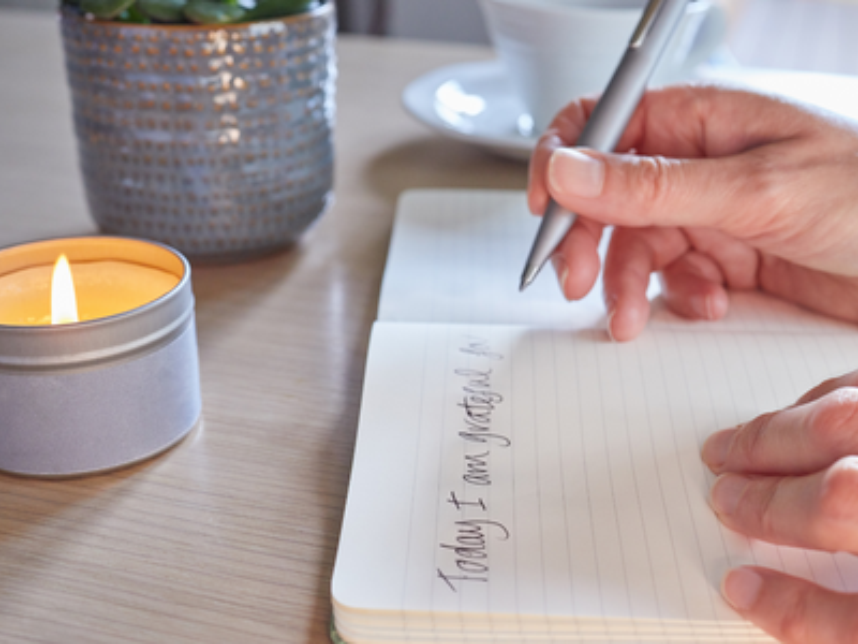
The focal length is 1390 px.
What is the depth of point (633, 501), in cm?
30.3
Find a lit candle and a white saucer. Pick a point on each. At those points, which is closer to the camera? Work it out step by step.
Lit candle: at (86, 288), depth ≈ 33.2 cm
White saucer: at (472, 108), depth ≈ 54.6 cm
Compare the depths: 33.2 < 54.6
Closer to the camera: lit candle
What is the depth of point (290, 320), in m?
0.387
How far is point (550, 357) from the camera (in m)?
0.352
